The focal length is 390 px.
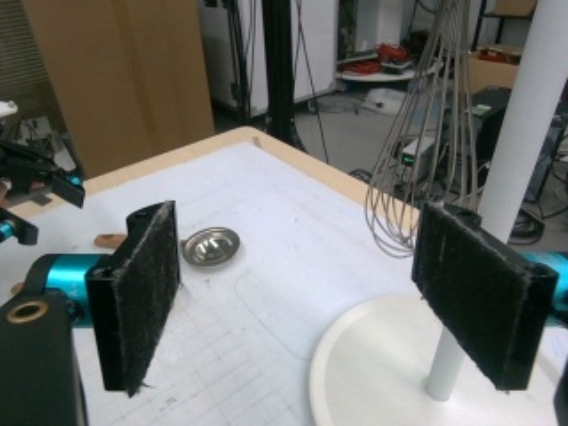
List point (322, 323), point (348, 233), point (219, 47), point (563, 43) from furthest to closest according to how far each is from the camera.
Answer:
point (219, 47) > point (348, 233) > point (322, 323) > point (563, 43)

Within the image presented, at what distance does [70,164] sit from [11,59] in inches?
31.41

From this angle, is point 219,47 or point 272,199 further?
point 219,47

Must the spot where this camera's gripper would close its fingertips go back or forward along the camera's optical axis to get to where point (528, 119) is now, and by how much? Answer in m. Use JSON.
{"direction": "forward", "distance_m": 0.070}

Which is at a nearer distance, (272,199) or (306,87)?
(272,199)

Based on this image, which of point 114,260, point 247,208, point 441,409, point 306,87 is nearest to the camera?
point 114,260

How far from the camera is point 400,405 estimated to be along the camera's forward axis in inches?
12.06

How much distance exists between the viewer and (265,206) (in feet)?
1.867

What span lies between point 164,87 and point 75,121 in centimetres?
46.2

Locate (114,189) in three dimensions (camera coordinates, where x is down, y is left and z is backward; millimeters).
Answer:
(-41, 289, -637)

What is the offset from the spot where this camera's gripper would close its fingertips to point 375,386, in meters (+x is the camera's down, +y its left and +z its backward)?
(0.134, -0.073, -0.208)

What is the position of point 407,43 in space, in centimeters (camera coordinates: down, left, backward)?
(-136.8, -98.9, -316.9)

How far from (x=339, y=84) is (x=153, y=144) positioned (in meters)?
1.519

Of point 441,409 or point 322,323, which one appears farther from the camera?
point 322,323

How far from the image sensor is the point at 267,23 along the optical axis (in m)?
1.389

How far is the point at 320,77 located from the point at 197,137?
37.61 inches

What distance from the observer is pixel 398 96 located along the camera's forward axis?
269.2 cm

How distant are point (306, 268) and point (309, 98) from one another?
7.585 ft

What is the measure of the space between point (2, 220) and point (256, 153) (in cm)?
44.2

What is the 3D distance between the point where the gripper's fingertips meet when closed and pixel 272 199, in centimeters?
47.1

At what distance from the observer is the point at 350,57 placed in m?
2.926

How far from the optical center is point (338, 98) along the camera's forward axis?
9.294 ft

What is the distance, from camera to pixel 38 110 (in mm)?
2308

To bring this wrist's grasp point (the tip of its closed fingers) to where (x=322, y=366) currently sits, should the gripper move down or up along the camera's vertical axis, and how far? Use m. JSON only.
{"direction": "down", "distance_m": 0.125}

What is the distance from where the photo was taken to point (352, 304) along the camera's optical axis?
409mm

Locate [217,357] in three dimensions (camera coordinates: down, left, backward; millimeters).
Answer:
(138, 64, -362)

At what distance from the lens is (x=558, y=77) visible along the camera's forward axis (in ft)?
0.563
